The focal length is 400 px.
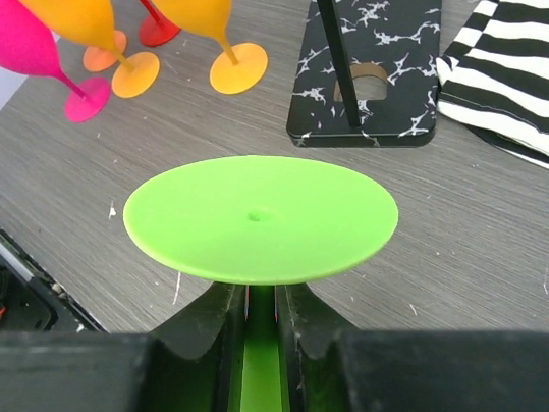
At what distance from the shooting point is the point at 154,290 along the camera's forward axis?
398 millimetres

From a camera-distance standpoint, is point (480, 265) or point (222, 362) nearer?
point (222, 362)

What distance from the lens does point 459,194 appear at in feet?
1.126

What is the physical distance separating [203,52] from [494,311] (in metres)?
0.434

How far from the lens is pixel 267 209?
4.59 inches

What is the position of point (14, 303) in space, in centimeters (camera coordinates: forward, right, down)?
(43.5, -29.2, 10.9)

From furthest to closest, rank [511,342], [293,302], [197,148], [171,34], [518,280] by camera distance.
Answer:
[171,34]
[197,148]
[518,280]
[293,302]
[511,342]

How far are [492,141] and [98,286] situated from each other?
0.410m

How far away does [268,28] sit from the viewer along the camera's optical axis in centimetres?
49.5

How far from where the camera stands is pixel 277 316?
11.5cm

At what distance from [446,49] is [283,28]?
7.49 inches

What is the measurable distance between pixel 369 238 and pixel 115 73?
548 mm

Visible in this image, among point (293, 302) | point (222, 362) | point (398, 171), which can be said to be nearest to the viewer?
point (222, 362)

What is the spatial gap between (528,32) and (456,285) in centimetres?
24.6

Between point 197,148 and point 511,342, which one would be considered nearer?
point 511,342

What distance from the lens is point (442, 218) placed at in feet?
1.114

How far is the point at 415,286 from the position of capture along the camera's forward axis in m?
0.324

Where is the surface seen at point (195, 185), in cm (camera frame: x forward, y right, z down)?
(12.8, -2.5, -0.7)

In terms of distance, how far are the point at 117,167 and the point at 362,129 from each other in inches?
11.49

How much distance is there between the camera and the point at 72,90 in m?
0.567

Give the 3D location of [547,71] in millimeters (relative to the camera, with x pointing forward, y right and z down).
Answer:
(353, 237, -116)

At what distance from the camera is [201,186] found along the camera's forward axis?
12.7 cm
